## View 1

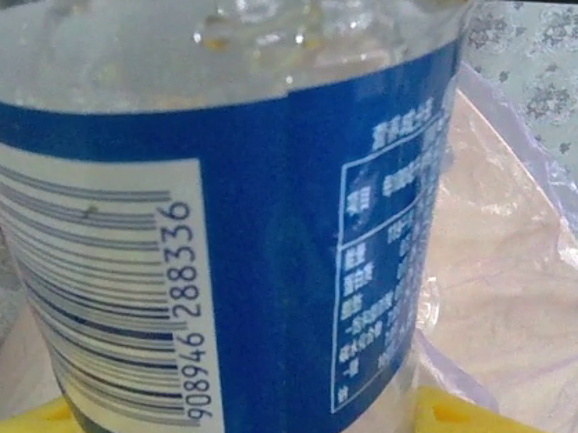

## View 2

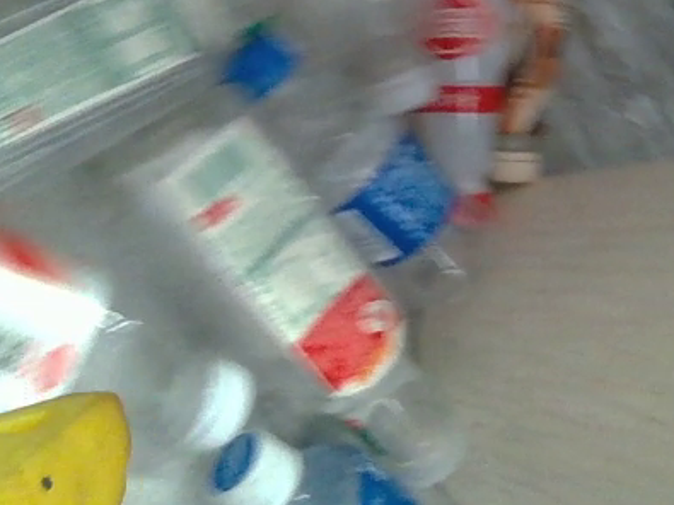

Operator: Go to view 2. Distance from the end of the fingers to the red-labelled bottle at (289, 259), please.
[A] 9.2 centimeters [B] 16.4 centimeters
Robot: [B] 16.4 centimeters
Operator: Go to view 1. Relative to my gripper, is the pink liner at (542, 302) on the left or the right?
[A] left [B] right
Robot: [B] right
